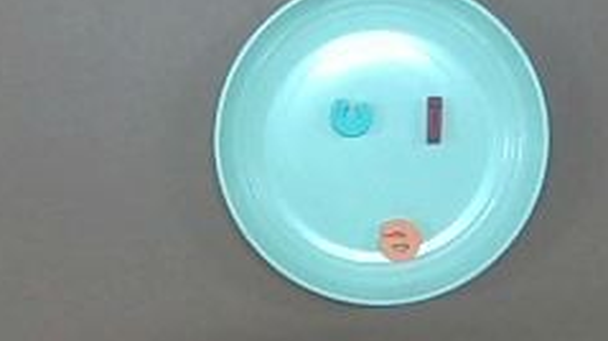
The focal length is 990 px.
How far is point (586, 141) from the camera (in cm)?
60.3
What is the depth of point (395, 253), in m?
0.605
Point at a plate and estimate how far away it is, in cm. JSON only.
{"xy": [382, 115], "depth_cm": 60.3}
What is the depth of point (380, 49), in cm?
59.9
